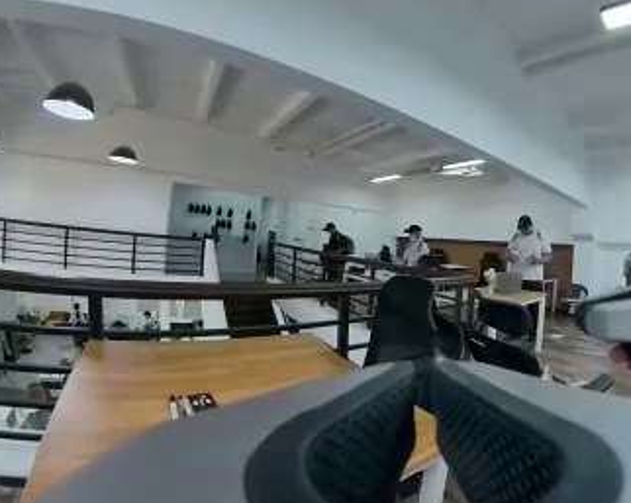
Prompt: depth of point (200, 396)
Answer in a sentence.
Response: That's 3.0 feet.

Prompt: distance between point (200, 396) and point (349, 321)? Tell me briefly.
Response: About 3.6 feet, straight-line.

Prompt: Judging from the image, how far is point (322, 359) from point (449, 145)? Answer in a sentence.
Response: I'd say 6.8 feet.

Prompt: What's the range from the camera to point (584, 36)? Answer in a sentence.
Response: It's roughly 5.4 feet from the lens.

